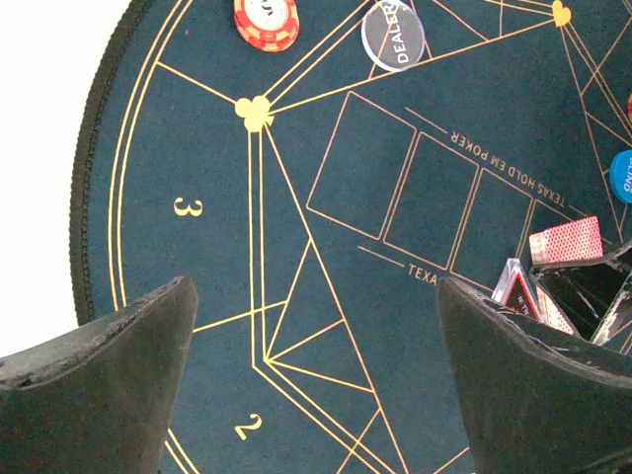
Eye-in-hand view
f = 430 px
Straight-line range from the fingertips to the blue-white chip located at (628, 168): 15.5 inches.
